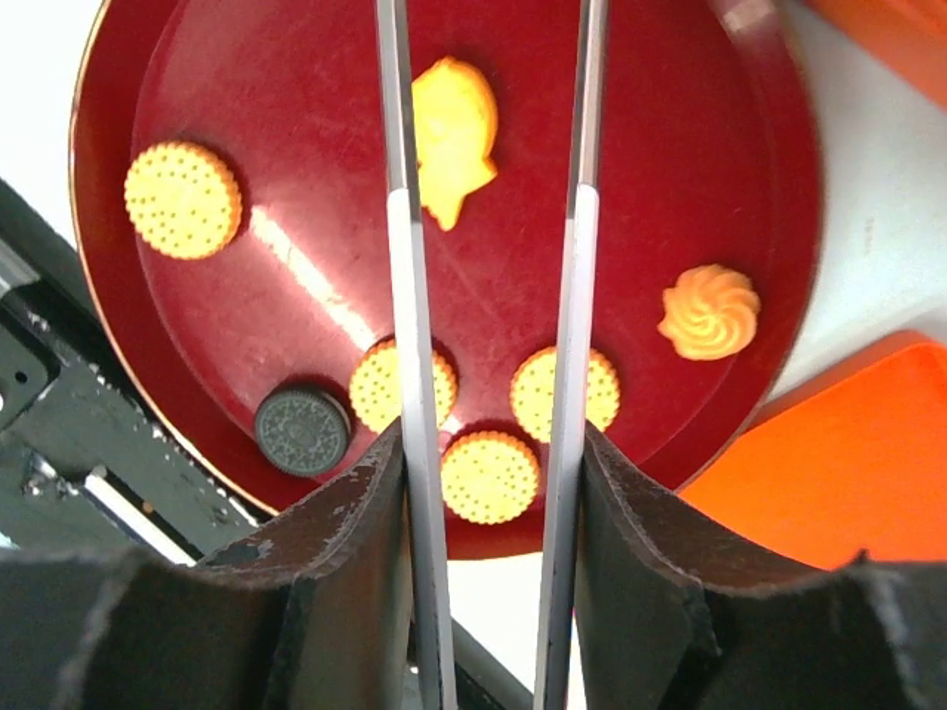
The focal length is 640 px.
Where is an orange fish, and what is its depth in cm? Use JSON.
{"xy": [453, 141], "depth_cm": 24.8}
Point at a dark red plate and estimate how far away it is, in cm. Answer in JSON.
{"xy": [268, 120], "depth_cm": 26.3}
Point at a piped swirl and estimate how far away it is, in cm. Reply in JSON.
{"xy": [713, 311], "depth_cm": 26.6}
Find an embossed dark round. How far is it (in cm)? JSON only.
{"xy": [301, 429], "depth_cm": 29.7}
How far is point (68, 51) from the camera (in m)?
0.262
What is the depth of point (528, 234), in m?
0.273
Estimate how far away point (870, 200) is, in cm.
26.4
